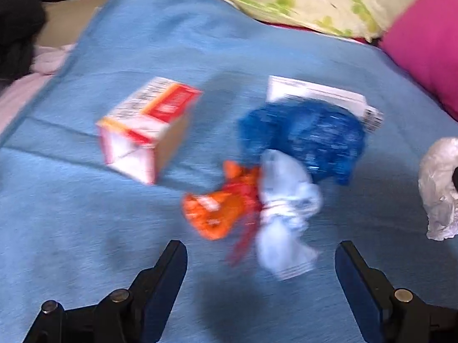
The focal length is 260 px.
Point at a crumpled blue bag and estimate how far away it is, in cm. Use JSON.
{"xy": [302, 134], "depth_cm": 17.8}
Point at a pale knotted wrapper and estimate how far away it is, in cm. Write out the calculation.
Position in the image: (287, 209)
Opposite edges: (285, 279), (292, 158)
Size in the image = √((292 − 285)² + (279 − 158)²) = 121 px
Actual size ≈ 8.0 cm
Distance = focal length × actual size ÷ size in the image = 260 × 8.0 ÷ 121 = 17.2 cm
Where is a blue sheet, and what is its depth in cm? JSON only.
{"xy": [63, 238], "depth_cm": 14.5}
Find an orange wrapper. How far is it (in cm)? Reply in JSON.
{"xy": [214, 211], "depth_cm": 17.2}
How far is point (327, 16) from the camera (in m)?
0.61
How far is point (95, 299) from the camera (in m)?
0.13
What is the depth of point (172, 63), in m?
0.33
